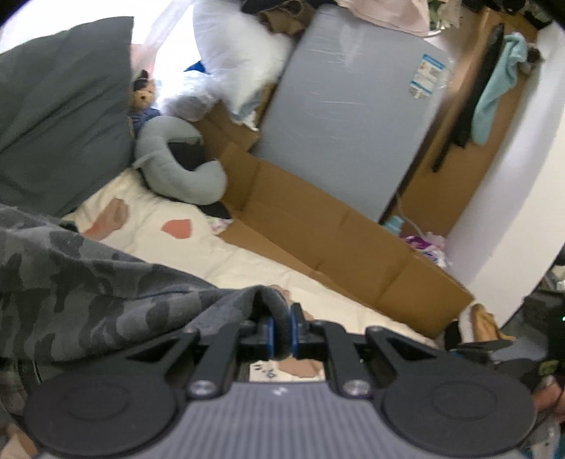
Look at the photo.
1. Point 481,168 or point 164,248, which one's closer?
Point 164,248.
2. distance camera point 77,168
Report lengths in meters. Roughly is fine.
0.43 meters.
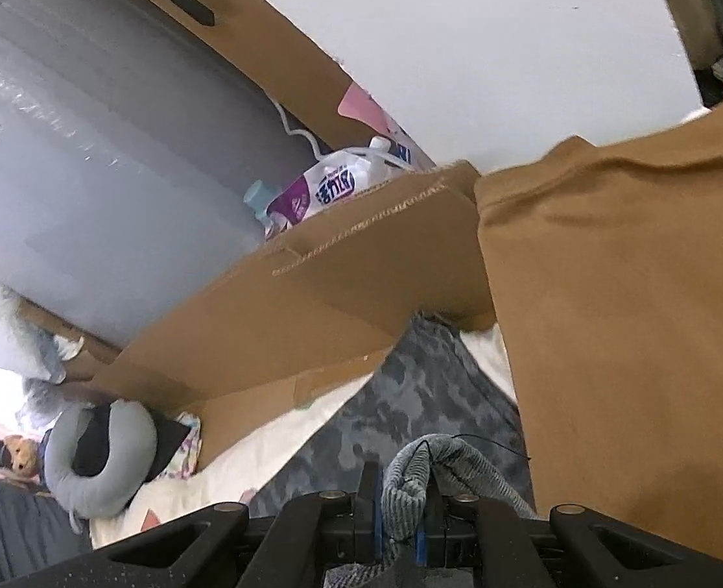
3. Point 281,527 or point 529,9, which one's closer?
Point 281,527.
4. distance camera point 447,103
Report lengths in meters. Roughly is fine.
0.43 meters.
